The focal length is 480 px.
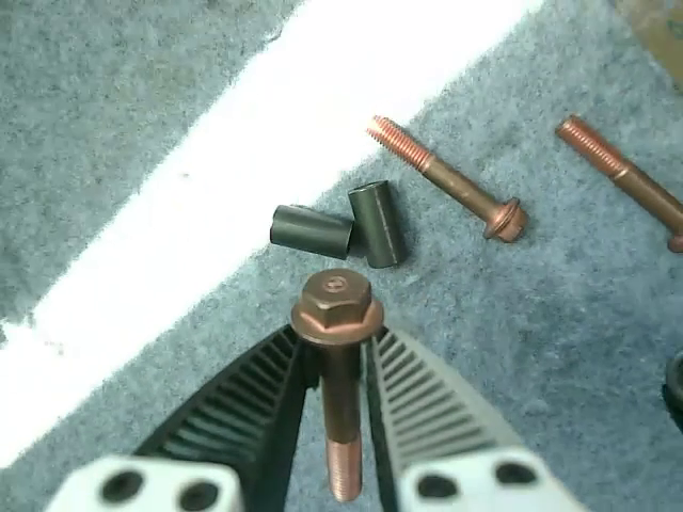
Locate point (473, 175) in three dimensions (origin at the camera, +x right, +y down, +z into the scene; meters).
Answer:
(0.056, -0.033, 0.204)

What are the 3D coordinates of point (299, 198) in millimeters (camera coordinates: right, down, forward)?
(-19, -25, 216)

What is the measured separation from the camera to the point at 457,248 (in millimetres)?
212

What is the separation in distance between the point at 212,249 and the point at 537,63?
0.16m

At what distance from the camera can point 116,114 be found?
0.22 meters

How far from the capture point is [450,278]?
215 millimetres

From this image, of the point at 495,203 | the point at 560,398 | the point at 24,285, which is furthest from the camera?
the point at 24,285

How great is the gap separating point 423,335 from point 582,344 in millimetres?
69

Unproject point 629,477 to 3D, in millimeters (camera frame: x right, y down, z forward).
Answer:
(135, 105, 226)

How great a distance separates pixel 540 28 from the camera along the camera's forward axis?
0.19 metres

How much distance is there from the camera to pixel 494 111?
198mm

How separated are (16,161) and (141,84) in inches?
2.94

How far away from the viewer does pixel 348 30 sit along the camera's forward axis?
198 millimetres

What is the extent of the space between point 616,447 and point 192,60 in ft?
0.85

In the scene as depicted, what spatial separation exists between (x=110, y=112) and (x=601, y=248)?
0.731 feet

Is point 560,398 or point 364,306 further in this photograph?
point 560,398

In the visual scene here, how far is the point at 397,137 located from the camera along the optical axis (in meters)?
0.20

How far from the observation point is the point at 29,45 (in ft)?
0.71

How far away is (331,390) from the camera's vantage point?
0.12 meters

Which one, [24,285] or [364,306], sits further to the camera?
[24,285]

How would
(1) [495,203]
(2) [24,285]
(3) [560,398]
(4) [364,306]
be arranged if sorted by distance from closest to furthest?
(4) [364,306] → (1) [495,203] → (3) [560,398] → (2) [24,285]

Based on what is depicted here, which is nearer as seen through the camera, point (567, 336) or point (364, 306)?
point (364, 306)

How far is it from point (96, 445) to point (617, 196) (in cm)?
28.2
